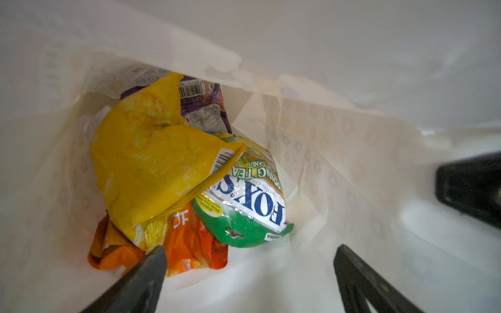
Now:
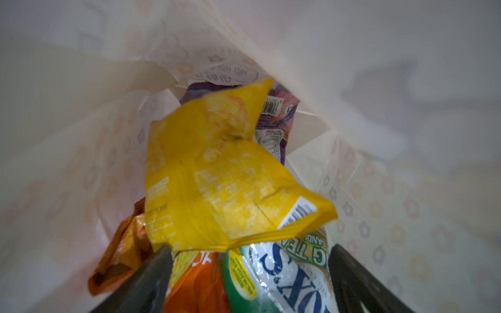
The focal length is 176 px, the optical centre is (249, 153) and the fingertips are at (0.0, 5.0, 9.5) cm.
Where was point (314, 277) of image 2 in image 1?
[259, 183]
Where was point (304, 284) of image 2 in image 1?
[252, 190]
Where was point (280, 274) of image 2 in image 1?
[234, 190]
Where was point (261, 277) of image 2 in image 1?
[221, 198]
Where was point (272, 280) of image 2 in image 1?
[229, 196]
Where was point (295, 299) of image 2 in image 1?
[249, 202]
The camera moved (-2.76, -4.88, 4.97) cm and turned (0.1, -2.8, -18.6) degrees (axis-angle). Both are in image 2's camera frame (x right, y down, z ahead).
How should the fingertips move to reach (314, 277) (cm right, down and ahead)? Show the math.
In image 1: (259, 183)
Lens distortion: small
Corrected for the turn = (259, 183) rotated by (-0.1, 2.8, 18.6) degrees = (257, 186)
Shift in y = 186 - 277 = -91 px
Pixels from centre = 186 - 153 = 33 px
Depth = (focal length · move down - pixels from centre · move ahead) / shift = (176 · (-4.88) - 33 · 4.97) / (-91) = (-858.88 - 164.01) / (-91) = -1022.89 / (-91) = 11.2 cm
Right of the camera ≈ 4.2 cm
Down from the camera ≈ 7.4 cm
From the fingertips = (right, down, depth) - fingertips = (4.2, 7.4, 11.2) - (0.0, 5.0, 9.5) = (4.2, 2.4, 1.7) cm
Between the fingers? no
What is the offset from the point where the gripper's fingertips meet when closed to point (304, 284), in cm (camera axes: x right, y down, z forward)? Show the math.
In image 1: (252, 190)
Lens distortion: small
Corrected for the turn = (252, 190) rotated by (-0.1, 2.8, 18.6) degrees = (248, 191)
Shift in y = 191 - 284 = -93 px
Pixels from centre = 191 - 153 = 38 px
Depth = (focal length · move down - pixels from centre · move ahead) / shift = (176 · (-4.88) - 38 · 4.97) / (-93) = (-858.88 - 188.86) / (-93) = -1047.74 / (-93) = 11.3 cm
Right of the camera ≈ 3.5 cm
Down from the camera ≈ 7.9 cm
From the fingertips = (right, down, depth) - fingertips = (3.5, 7.9, 11.3) - (0.0, 5.0, 9.5) = (3.5, 2.9, 1.8) cm
Between the fingers? no
